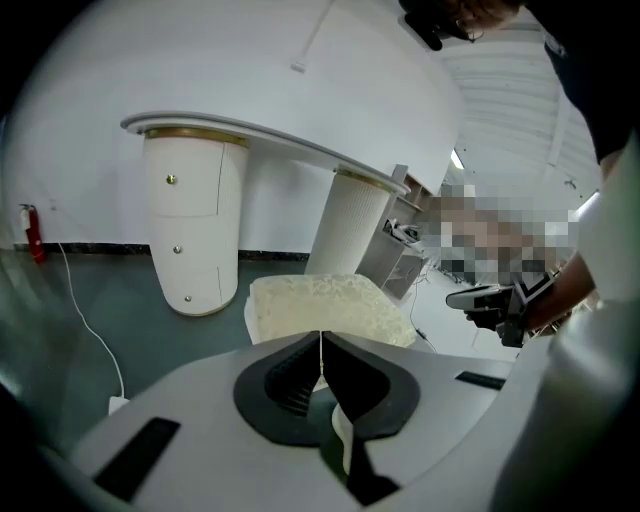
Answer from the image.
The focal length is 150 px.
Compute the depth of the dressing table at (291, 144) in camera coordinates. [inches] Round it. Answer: 14
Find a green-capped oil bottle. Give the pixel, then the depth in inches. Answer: Can't see any green-capped oil bottle
